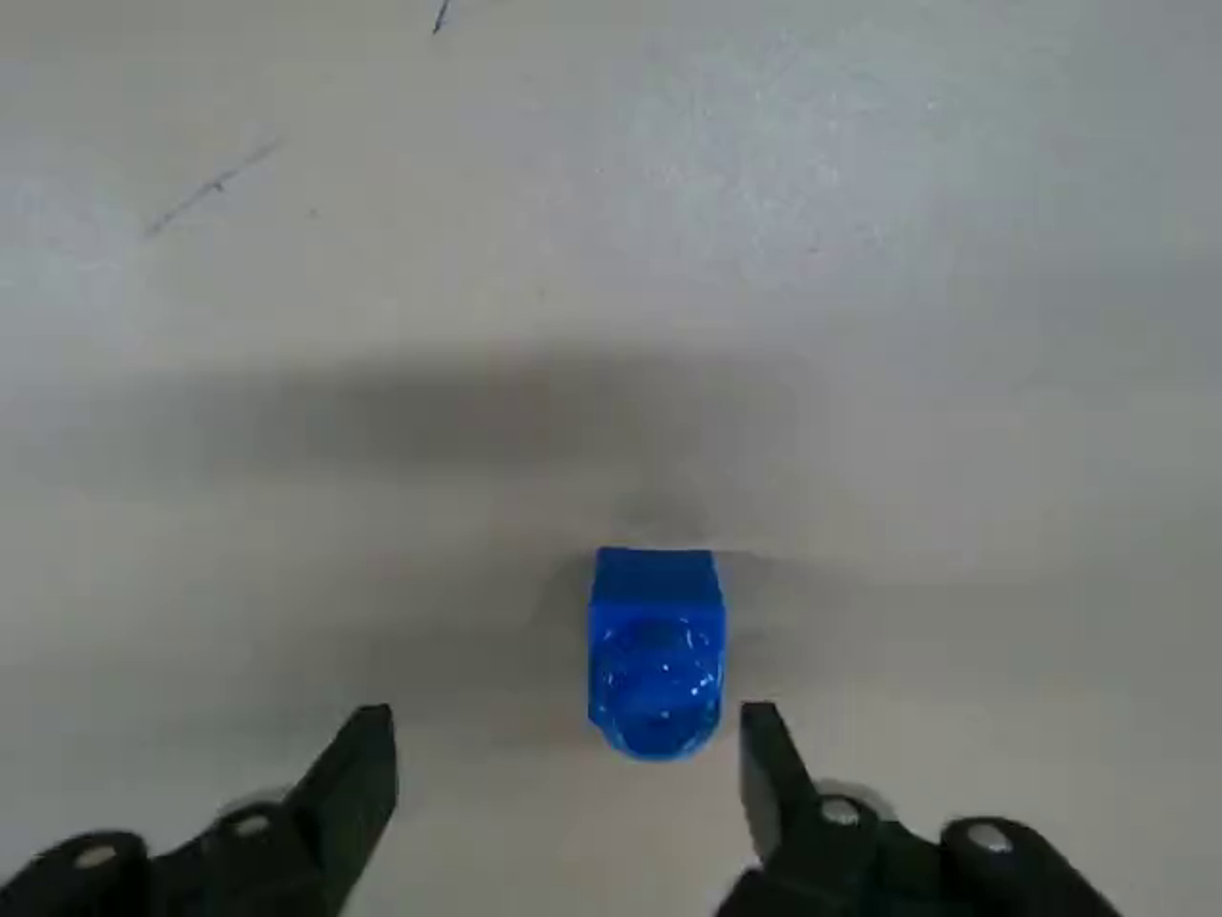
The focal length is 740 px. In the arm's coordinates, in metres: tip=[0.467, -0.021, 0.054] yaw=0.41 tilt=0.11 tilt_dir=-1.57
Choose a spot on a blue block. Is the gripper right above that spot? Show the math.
Blue block: pixel (653, 652)
Where the gripper would land: (576, 703)
Error right in the picture ≈ 0.018 m
Error up in the picture ≈ 0.013 m
Picture right, in the arm's axes = (cos(yaw), sin(yaw)) = (cos(0.41), sin(0.41)) = (0.917, 0.399)
Picture up, in the arm's axes = (-sin(yaw), cos(yaw)) = (-0.399, 0.917)
Move = error right * picture right + error up * picture up = 0.018 * (0.917, 0.399) + 0.013 * (-0.399, 0.917) = (0.011, 0.019) m
Goal = tip + move = (0.467, -0.021) + (0.011, 0.019) = (0.478, -0.002) m
Length of the move = sqrt(0.011^2 + 0.019^2) = 0.022 m
Lined up (within 0.02 m)? 0.022 >= 0.02, so no
